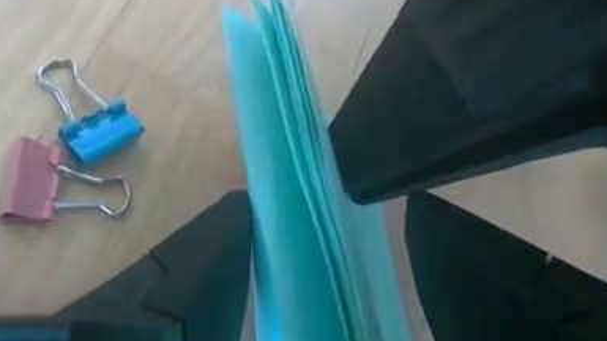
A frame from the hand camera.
**Question:** My fingers vs the pink clip seen at (29, 183): how far apart, left to right in cm?
**Answer:** Left by 5.7cm

**Question:** Is the fingertip distance to the blue clip seen at (100, 136) shorter than 7.2cm? Return a boolean.
**Answer:** True

**Question:** Which way, up or down in the wrist camera picture, should the jaws move so they point straight at the pink clip seen at (29, 183)?
**Answer:** Up

